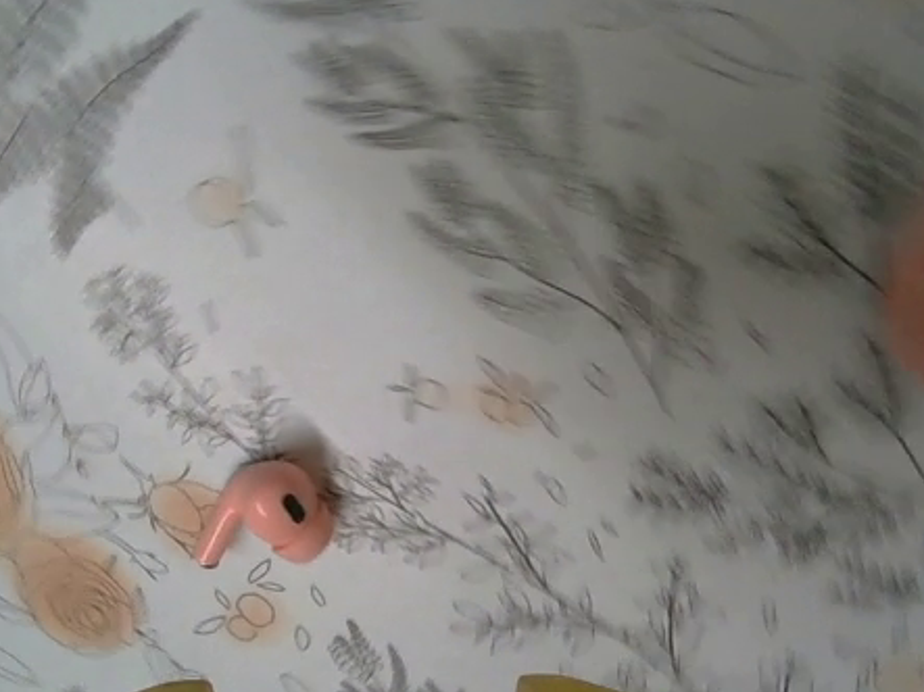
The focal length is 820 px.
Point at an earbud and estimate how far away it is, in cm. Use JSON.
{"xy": [274, 497], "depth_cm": 15.1}
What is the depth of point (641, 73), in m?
0.13
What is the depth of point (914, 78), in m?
0.12
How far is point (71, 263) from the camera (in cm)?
15.5
